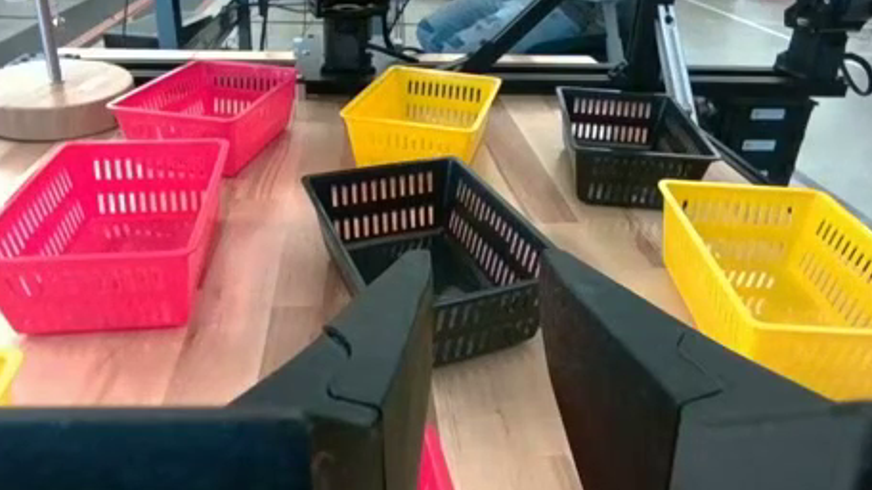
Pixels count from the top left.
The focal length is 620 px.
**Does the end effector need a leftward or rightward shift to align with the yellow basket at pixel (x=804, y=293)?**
Right.

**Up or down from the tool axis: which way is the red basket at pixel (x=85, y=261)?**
Down.

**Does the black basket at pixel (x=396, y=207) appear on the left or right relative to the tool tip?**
Left.

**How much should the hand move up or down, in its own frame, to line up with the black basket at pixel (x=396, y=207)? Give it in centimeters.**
12.2 cm down.

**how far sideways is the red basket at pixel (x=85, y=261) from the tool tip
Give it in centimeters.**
19.4 cm left.

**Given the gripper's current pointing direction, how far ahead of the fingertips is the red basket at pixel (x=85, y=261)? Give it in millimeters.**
188 mm.

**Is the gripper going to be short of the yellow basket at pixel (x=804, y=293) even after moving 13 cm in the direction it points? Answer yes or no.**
Yes.

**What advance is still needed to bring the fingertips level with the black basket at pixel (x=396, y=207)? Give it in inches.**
12.6 in.

